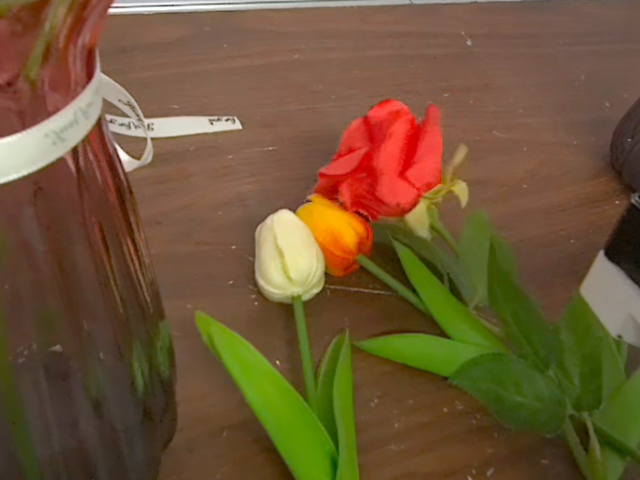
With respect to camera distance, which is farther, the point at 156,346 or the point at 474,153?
the point at 474,153

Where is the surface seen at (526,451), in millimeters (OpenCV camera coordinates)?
(95, 90, 300)

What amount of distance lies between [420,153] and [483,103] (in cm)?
18.8

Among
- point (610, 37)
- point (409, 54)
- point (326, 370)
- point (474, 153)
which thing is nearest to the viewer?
point (326, 370)

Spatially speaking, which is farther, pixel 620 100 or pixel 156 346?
pixel 620 100

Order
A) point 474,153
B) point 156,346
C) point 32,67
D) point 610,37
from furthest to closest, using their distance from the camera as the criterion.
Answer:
point 610,37, point 474,153, point 156,346, point 32,67

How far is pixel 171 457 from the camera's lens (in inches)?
10.31

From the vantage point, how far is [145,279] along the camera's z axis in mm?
185

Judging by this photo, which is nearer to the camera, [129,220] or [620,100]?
[129,220]

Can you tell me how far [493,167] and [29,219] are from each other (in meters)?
0.356

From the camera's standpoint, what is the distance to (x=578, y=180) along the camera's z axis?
17.64 inches

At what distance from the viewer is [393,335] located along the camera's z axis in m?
0.319

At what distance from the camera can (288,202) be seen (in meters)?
0.371

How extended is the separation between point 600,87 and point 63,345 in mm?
516

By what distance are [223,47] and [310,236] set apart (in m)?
0.205

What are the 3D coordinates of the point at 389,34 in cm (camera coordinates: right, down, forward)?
(5.9, -16.4, 52.6)

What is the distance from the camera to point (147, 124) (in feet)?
1.277

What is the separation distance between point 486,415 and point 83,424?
19.5cm

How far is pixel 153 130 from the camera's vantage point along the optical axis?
0.386 m

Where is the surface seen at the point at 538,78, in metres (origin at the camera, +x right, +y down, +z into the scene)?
(0.186, -0.129, 0.531)

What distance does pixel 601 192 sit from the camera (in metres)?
0.445

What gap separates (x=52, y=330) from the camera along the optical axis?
6.21 inches

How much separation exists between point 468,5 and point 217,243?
1.260 feet
